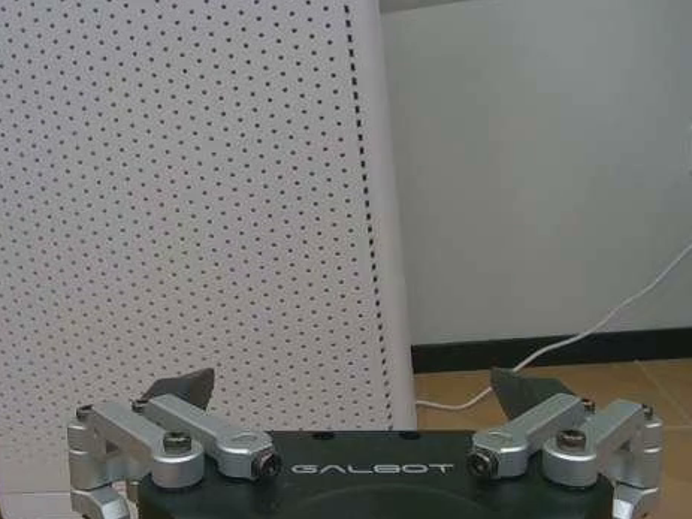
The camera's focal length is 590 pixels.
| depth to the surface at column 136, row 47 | 58.9 centimeters |
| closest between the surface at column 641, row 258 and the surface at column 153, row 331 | the surface at column 153, row 331 |
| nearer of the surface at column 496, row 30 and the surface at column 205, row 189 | the surface at column 205, row 189 |
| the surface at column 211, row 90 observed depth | 59.4 centimeters |
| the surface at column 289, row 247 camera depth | 63.1 centimeters |
